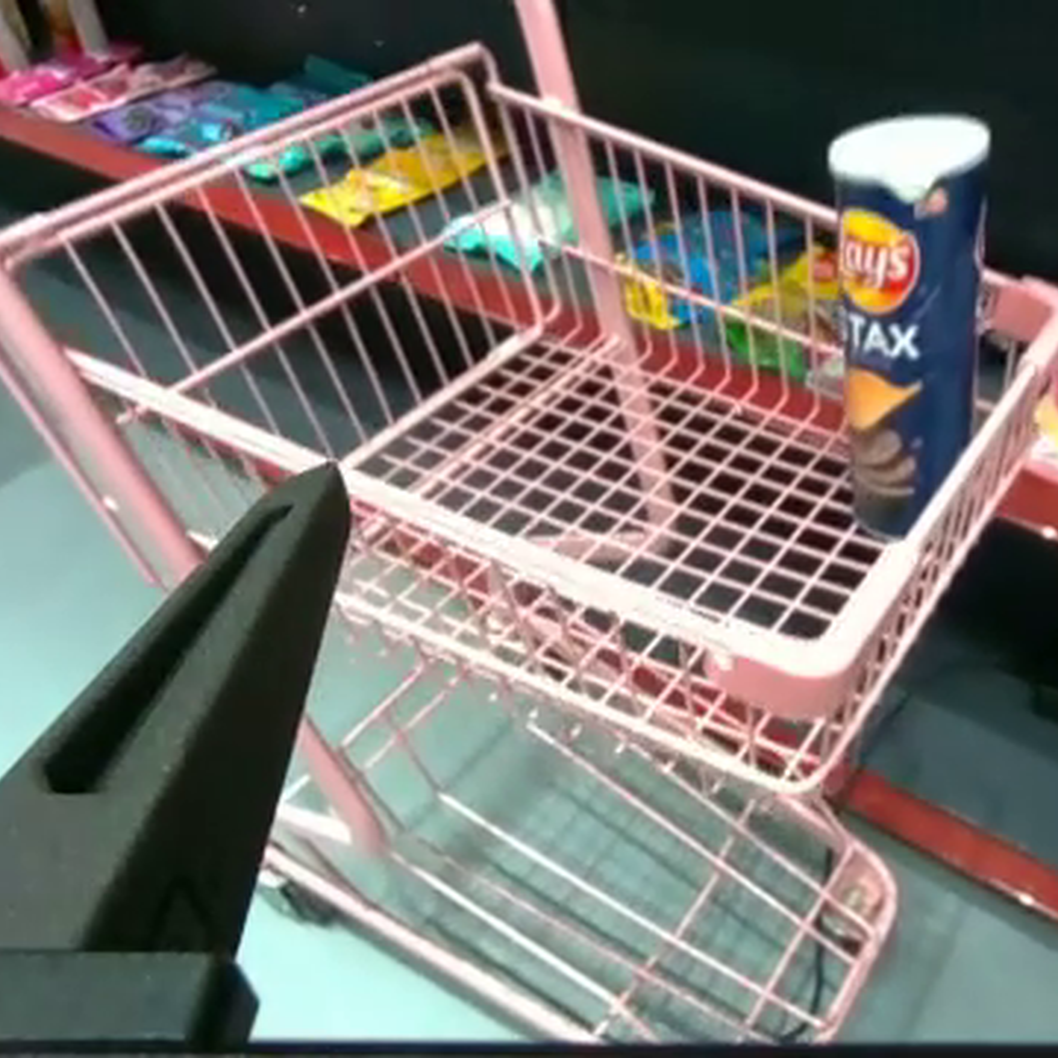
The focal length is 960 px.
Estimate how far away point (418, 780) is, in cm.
110.9
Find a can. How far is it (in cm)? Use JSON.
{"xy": [909, 324], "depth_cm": 44.5}
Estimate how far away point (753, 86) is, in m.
0.983
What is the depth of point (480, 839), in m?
1.058
